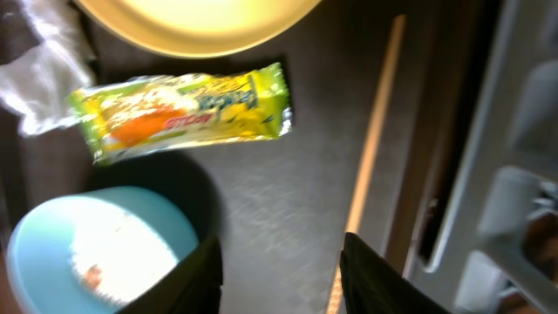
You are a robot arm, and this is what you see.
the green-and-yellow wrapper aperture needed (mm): 43
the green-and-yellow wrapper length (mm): 135
